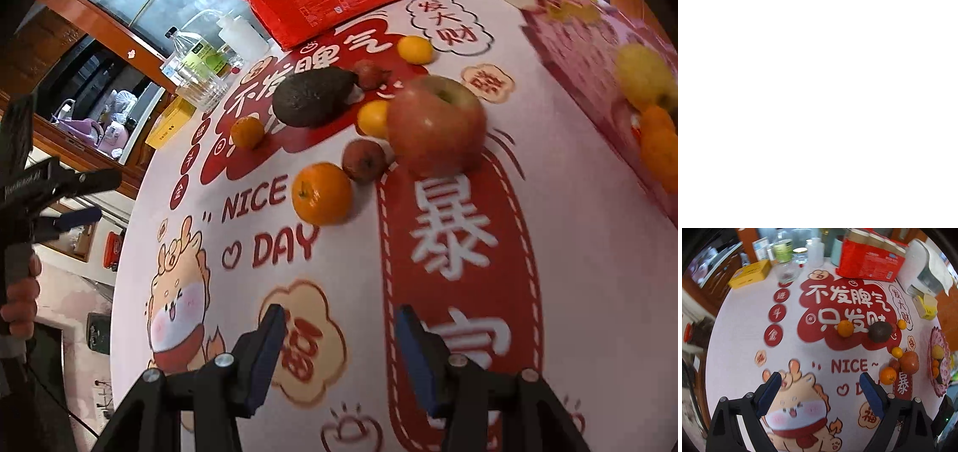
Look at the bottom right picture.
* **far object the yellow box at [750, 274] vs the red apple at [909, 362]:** the yellow box
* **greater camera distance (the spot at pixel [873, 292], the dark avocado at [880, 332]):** the spot at pixel [873, 292]
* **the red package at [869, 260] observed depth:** 25 centimetres
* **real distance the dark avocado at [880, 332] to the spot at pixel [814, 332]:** 16 centimetres
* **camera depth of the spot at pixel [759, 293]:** 30 centimetres
